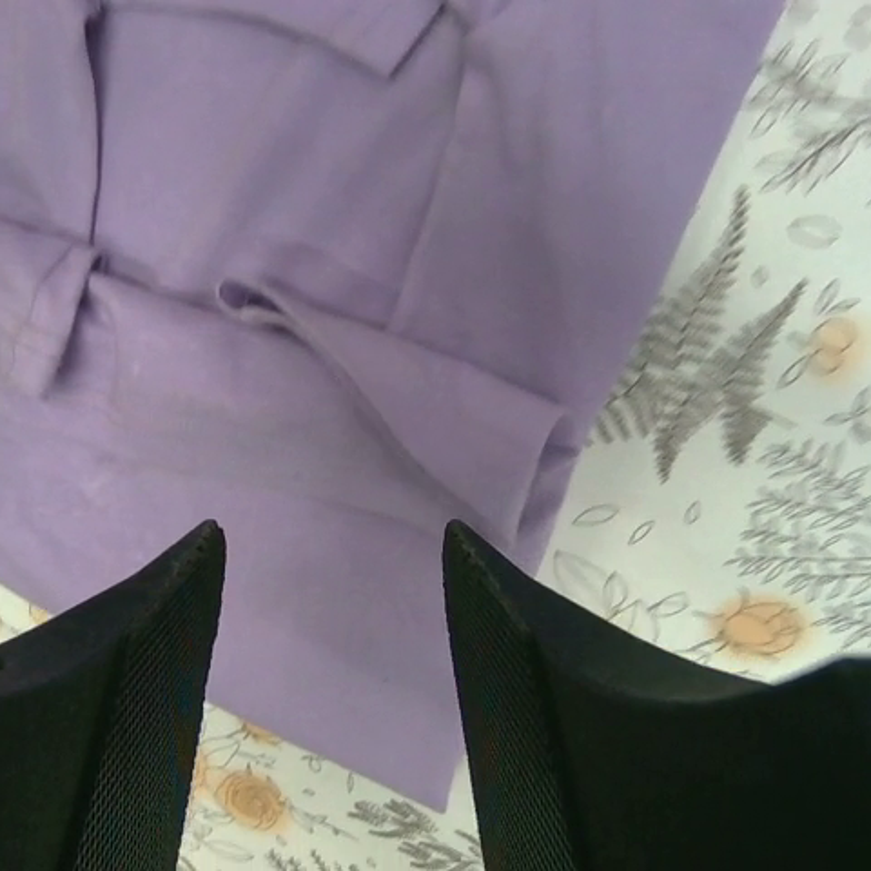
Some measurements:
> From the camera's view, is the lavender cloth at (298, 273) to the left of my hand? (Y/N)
Y
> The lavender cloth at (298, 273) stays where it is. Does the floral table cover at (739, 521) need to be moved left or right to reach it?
left
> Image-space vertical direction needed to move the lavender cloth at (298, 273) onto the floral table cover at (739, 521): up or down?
down
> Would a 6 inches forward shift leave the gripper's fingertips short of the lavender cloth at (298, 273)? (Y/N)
N
